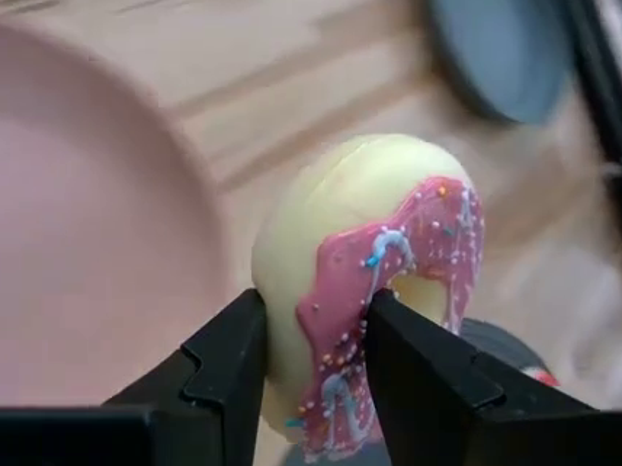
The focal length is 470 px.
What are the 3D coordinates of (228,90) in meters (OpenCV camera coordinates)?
(-0.045, -0.078, 0.255)

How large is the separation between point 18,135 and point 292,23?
0.570 feet

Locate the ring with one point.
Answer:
(321,349)

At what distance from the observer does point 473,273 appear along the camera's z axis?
0.428 ft

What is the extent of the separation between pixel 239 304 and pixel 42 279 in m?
0.132

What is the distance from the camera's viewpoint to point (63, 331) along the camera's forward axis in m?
0.187

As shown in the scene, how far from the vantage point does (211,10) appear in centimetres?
25.4

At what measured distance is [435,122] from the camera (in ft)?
1.181

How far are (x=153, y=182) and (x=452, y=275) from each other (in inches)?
5.69

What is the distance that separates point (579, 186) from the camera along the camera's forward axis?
48.3cm

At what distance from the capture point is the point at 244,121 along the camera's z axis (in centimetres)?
25.9

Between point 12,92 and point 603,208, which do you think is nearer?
point 12,92

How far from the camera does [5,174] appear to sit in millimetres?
181

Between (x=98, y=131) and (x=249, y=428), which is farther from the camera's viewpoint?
(x=98, y=131)

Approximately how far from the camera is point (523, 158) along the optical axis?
42.9 cm

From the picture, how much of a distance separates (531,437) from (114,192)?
19.5cm

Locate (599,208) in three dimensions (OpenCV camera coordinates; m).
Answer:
(0.295, -0.025, 0.502)

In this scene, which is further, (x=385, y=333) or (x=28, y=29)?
(x=28, y=29)
